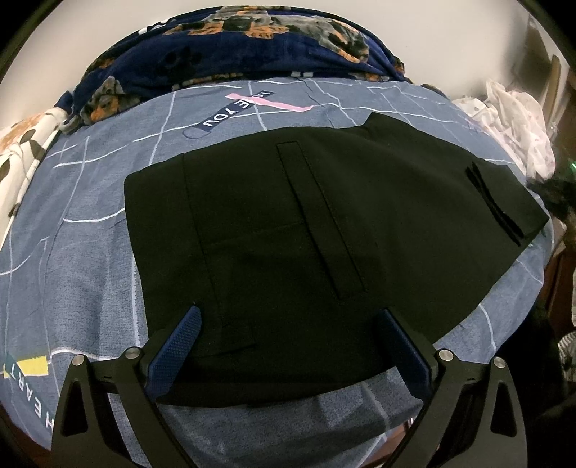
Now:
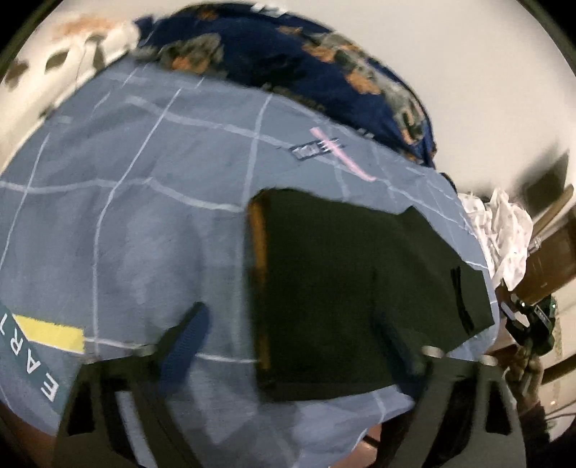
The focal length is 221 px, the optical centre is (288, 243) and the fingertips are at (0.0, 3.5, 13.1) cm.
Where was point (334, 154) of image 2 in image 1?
[258, 105]
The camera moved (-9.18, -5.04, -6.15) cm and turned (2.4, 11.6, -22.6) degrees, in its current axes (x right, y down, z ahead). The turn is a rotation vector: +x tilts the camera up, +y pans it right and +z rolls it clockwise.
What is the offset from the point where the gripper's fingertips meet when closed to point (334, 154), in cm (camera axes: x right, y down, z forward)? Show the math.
Same point in image 1: (258, 105)
Lens distortion: noticeable, but triangulation still works here
With the camera's turn undone = (258, 105) rotated by (-2.4, -11.6, 22.6) degrees = (268, 105)
Disparity in x = 268 - 334 = -66 px
Pixels from centre = 268 - 288 = -20 px
Depth = (focal length · move right - pixels from centre · move ahead) / disparity = (221 · (-9.18) - (-20) · (-6.15)) / (-66) = (-2028.78 - 123) / (-66) = -2151.78 / (-66) = 32.6 cm
Right of the camera ≈ 7.4 cm
Down from the camera ≈ -14.0 cm
Offset = (right, down, depth) - fingertips = (7.4, -14.0, 32.6) - (0.0, 3.5, 13.1) = (7.4, -17.5, 19.5) cm
Between the fingers? no
